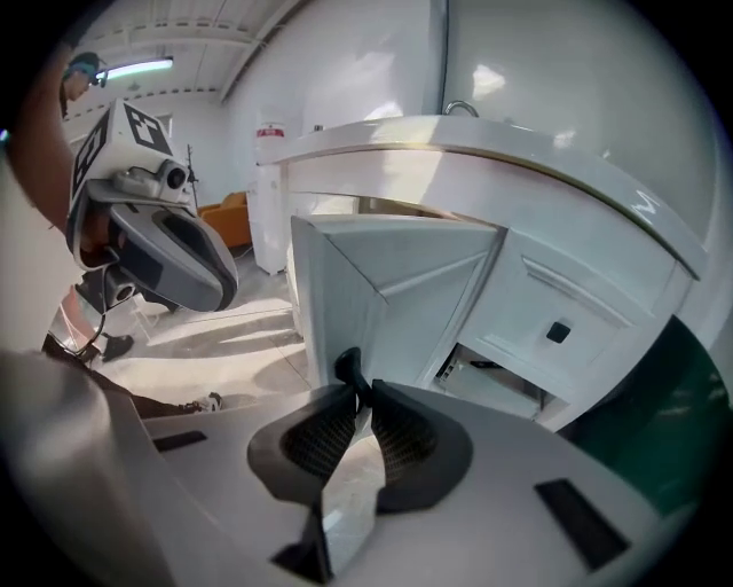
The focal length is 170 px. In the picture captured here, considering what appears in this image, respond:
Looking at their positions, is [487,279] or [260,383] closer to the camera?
[487,279]

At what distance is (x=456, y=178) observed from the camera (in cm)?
21.0

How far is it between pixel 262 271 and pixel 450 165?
5.099ft

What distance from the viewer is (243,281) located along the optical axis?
1198mm

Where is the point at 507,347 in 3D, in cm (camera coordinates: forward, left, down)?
(24.1, -24.1, 8.9)

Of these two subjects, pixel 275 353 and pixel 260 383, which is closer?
pixel 260 383

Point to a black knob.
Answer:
(558, 333)

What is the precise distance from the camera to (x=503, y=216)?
0.627 feet

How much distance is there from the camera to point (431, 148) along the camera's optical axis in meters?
0.206

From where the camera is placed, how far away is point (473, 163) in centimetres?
18.5

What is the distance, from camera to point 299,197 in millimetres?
452

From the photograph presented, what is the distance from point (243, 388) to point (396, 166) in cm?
90.1

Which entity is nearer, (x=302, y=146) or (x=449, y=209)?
(x=449, y=209)

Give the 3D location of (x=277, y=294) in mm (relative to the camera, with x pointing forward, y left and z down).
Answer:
(1143, 627, -11)

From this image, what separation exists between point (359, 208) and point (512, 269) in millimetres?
312

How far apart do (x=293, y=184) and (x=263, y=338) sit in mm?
743

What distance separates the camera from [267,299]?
1070 mm

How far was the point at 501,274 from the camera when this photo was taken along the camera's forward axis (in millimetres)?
218
